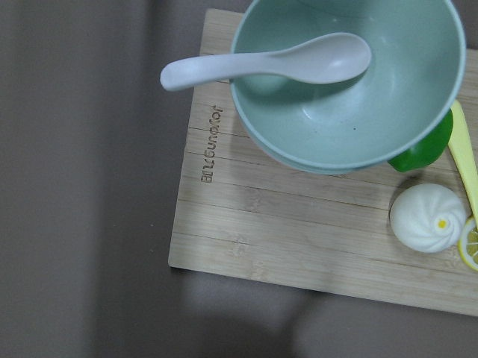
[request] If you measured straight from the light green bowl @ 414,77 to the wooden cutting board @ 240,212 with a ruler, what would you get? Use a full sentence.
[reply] The wooden cutting board @ 240,212 lies at a distance from the light green bowl @ 414,77 of about 18.1 centimeters.
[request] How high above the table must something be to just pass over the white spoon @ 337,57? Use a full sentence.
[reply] The top of the white spoon @ 337,57 is 11.5 centimeters above the table.
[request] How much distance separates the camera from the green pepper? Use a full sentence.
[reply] Looking through the camera, the green pepper is about 27.5 centimeters away.
